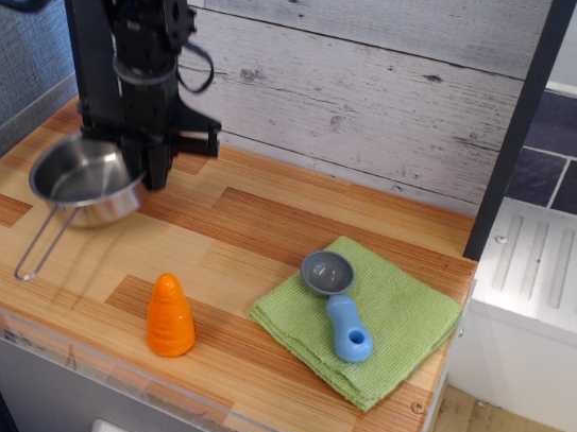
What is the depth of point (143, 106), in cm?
43.5
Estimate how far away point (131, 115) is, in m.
0.44
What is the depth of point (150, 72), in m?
0.41
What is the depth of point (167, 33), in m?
0.39
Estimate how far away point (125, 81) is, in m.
0.41
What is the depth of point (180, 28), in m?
0.40
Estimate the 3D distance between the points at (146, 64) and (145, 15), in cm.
2.9
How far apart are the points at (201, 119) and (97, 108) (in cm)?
7.4
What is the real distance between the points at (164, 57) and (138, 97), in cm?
3.4
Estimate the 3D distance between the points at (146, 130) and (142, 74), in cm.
4.8
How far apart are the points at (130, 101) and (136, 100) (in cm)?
0.5
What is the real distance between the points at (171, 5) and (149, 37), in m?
0.03
